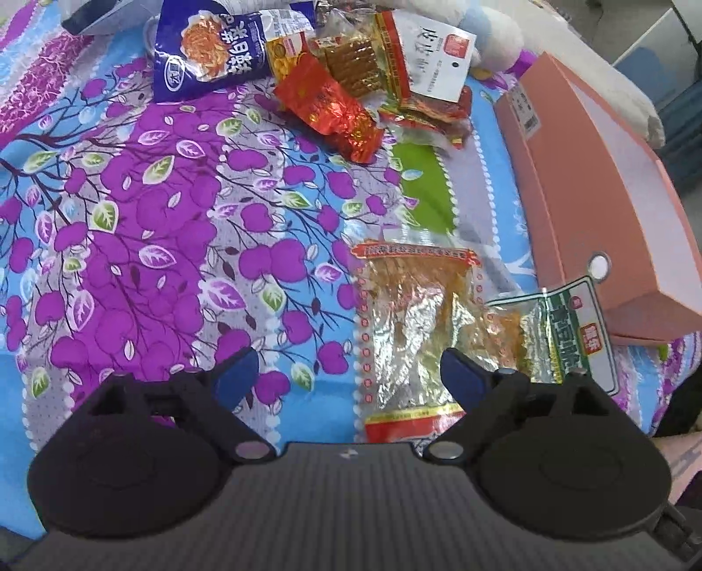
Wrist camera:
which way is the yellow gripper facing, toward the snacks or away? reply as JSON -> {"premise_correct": false, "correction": "the gripper is black, not yellow", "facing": "toward the snacks"}
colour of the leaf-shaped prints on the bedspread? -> green and purple, with white edges
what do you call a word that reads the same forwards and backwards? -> It's called a palindrome.
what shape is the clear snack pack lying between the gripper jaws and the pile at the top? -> It's roughly rectangular and fairly flat.
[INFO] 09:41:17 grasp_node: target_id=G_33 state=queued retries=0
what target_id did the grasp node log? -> The logged target_id is G_33.
Determine whether the plush toy at pixel (x=491, y=34) is positioned farther from the camera than the pink box at pixel (x=592, y=175). Answer yes or no. -> yes
For this image, determine the depth of the blue pouch at pixel (x=205, y=48). In millimetres, please. -> 212
